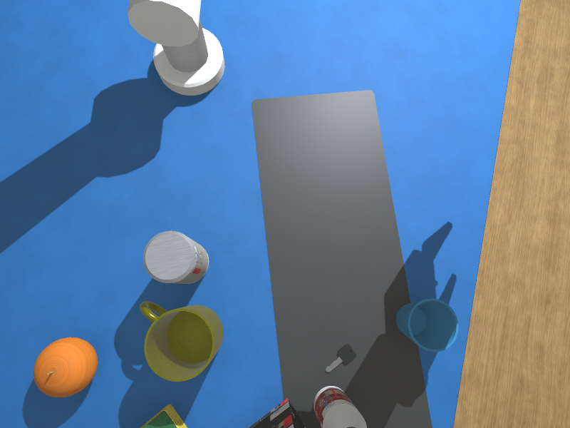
Input: How far from the camera would you say the can at (175, 258) is? (Unit: millimetres) Digits only.
Output: 474
Input: Between the mug at (181, 340) and the key at (343, 357), how far is it? (Unit: millimetres) Digits only.
Output: 246
Input: which of pixel (518, 0) and the cup at (429, 324) does the camera see from farther away
Output: pixel (518, 0)
Input: Tell me the distance between the can at (175, 258) and pixel (518, 0). (Unit: millimetres) Digits only.
Output: 783
Input: Which one is farther, camera-wise: the mug at (181, 340) or pixel (467, 50)?
Output: pixel (467, 50)
